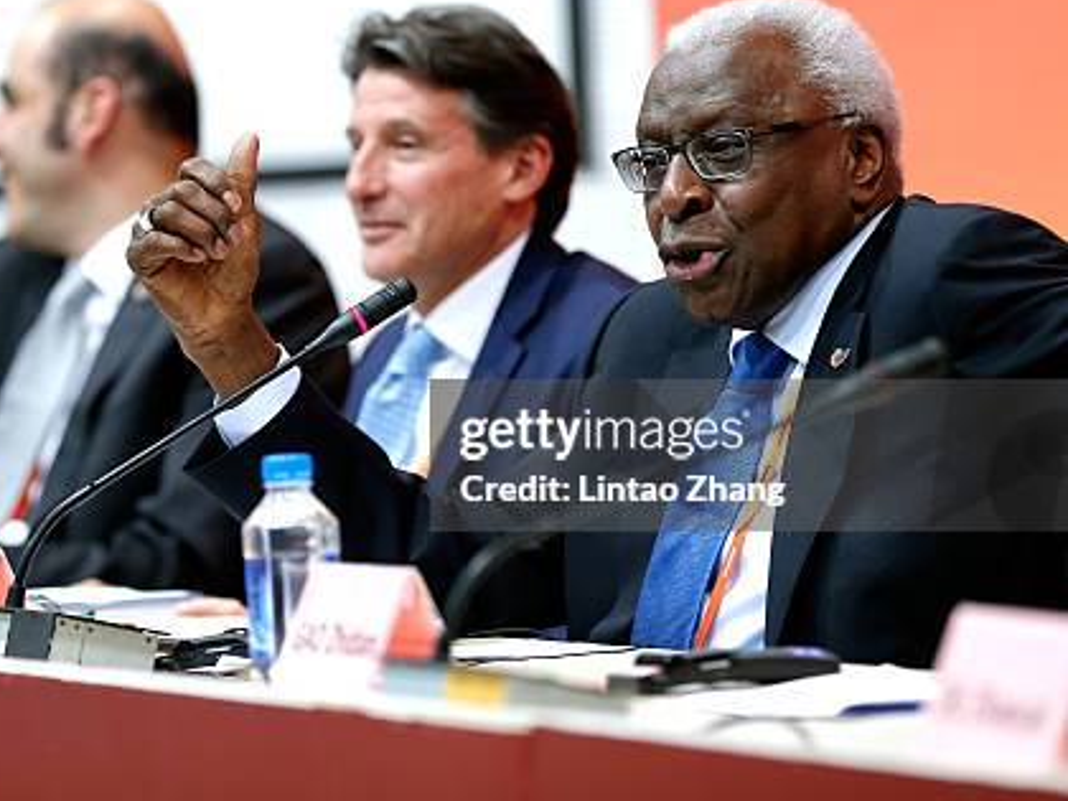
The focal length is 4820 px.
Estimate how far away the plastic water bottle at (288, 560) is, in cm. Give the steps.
Edge pixels: (264, 457), (275, 663)
True size ≈ 18.8 cm
Size in pixels = √((275 - 264)² + (663 - 457)²) = 206 px
Depth = focal length × true size / size in pixels = 4820 × 18.8 / 206 = 439.9 cm
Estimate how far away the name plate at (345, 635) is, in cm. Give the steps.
Edge pixels: (285, 633), (442, 633)
True size ≈ 12.5 cm
Size in pixels = 442 - 285 = 157 px
Depth = focal length × true size / size in pixels = 4820 × 12.5 / 157 = 383.8 cm
